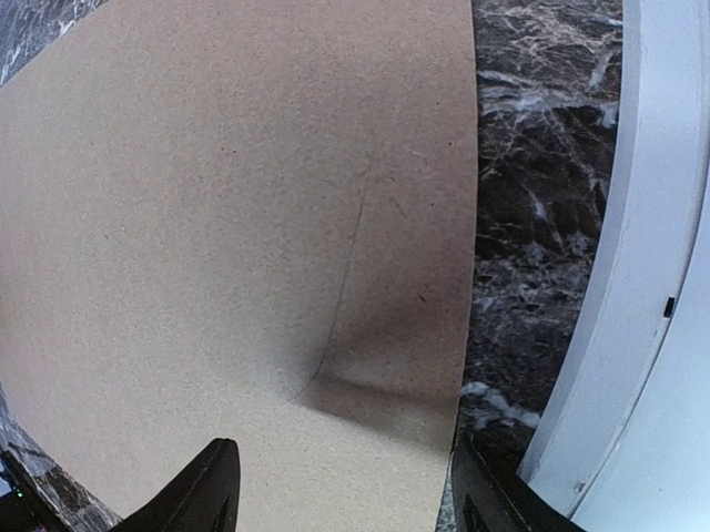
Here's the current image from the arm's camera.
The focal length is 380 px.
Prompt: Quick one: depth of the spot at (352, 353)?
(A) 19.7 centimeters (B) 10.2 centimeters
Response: B

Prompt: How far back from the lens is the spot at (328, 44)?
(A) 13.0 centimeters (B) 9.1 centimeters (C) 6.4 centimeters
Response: B

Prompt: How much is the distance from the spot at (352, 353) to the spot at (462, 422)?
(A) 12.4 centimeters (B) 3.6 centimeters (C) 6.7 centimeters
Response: B

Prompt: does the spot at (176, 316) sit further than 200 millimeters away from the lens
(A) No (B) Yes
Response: A

